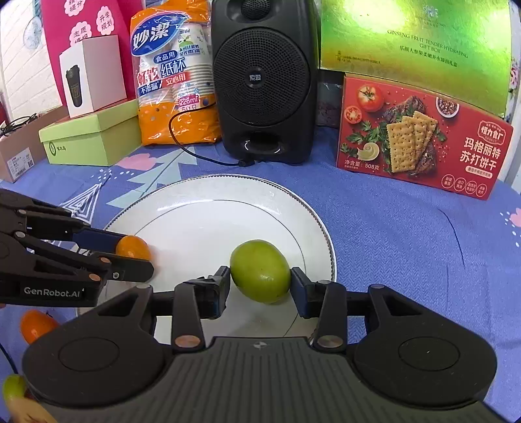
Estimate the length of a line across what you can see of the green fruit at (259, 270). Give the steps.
Physical span ~ 3.8 cm
Opposite edges: (253, 239), (267, 303)
Span in the image = sqrt((267 - 253)**2 + (303 - 239)**2) = 66 px
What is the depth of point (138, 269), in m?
0.158
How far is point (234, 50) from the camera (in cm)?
22.3
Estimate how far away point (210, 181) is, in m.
0.234
